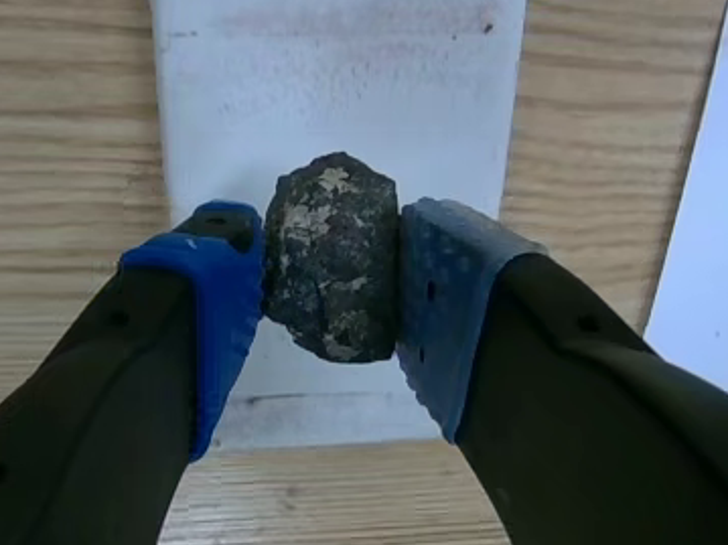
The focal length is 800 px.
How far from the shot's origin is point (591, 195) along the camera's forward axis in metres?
0.168

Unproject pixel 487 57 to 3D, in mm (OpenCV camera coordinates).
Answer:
(20, -36, 136)

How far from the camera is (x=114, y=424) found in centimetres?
8.7

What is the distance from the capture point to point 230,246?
0.394 ft

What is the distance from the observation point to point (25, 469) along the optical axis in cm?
7.4

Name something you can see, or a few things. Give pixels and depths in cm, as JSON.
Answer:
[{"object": "mineral", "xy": [333, 256], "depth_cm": 12.8}, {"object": "streak plate", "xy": [335, 67], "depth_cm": 13.1}]

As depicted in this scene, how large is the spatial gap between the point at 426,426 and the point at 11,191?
0.097 m

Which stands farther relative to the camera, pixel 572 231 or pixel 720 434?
pixel 572 231

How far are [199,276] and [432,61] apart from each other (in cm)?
5.5

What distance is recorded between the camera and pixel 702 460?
8.0 centimetres

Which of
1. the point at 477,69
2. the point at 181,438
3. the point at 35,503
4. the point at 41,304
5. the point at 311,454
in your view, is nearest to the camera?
the point at 35,503

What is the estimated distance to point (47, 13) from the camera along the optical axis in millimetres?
131

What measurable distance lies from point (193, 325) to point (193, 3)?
0.052 metres

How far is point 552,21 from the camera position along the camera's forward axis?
149mm

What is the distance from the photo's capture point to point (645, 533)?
3.46 inches

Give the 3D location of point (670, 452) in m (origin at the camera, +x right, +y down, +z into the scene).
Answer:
(0.030, 0.018, 0.084)

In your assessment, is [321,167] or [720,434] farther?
[321,167]
